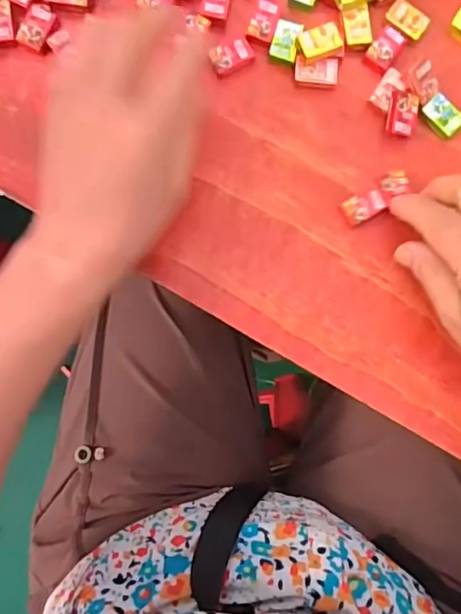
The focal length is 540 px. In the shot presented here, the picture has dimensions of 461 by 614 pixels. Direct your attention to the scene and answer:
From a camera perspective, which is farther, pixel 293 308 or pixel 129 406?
pixel 129 406

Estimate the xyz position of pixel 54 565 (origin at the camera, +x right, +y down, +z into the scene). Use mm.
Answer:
(-125, 184, 381)

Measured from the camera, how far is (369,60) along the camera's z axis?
334 millimetres

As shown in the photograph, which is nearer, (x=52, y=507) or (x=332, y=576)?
(x=332, y=576)

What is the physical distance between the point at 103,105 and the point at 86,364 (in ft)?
0.69

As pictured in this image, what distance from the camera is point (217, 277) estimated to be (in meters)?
0.33

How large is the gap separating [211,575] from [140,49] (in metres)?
0.30

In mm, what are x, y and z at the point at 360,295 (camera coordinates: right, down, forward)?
(80, -7, 329)

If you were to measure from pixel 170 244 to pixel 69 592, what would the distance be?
236 mm

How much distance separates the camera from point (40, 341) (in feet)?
0.88

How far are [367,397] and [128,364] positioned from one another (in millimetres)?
176

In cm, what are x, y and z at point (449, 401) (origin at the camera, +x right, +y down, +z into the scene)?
(13.3, 5.7, 32.2)

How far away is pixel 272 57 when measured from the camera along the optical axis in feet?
1.10

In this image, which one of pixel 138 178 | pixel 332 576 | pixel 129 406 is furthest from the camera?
pixel 129 406

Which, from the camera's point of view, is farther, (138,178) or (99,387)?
(99,387)

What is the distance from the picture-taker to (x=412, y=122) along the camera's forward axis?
328 mm

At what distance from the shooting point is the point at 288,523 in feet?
1.16

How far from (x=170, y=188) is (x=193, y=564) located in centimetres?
23.0

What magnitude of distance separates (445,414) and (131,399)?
21.8 cm

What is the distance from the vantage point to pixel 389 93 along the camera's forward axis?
1.081ft

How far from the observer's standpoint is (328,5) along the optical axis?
1.118 feet

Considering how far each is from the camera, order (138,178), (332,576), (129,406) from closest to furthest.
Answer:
(138,178) → (332,576) → (129,406)

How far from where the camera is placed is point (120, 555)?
35.4 cm
